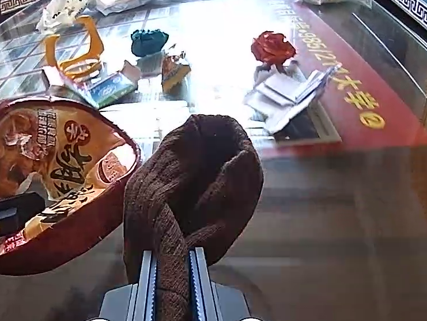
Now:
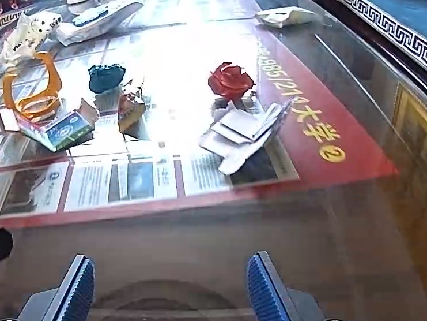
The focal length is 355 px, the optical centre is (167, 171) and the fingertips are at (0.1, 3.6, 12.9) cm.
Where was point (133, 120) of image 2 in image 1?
[177, 81]
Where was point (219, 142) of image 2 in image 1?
[263, 102]
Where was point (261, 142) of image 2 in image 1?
[304, 105]
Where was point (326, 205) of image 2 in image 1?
[364, 168]
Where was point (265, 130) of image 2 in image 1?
[308, 93]
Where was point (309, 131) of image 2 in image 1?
[349, 98]
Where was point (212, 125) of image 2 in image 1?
[256, 86]
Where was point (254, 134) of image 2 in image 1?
[297, 96]
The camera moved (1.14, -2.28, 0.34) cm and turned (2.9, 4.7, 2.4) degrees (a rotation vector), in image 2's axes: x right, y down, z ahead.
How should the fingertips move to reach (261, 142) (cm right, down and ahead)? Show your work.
Match in image 1: (304, 105)
Lens distortion: too large to triangulate
Estimated depth ≈ 28.3 cm
Right of the camera ≈ 7.7 cm
Down from the camera ≈ -2.4 cm
From the fingertips = (right, down, depth) − fingertips = (7.7, -2.4, 28.3) − (0.1, 3.6, 12.9) = (7.6, -6.0, 15.4) cm
Would the fingertips close on that exact spot? no
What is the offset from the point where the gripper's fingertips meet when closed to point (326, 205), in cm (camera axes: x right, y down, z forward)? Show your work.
Match in image 1: (364, 168)
Lens distortion: too large to triangulate
Estimated depth ≈ 25.4 cm
Right of the camera ≈ 12.3 cm
Down from the camera ≈ 2.6 cm
From the fingertips = (right, down, depth) − fingertips = (12.3, 2.6, 25.4) − (0.1, 3.6, 12.9) = (12.2, -1.0, 12.5) cm
Would the fingertips close on that exact spot? no
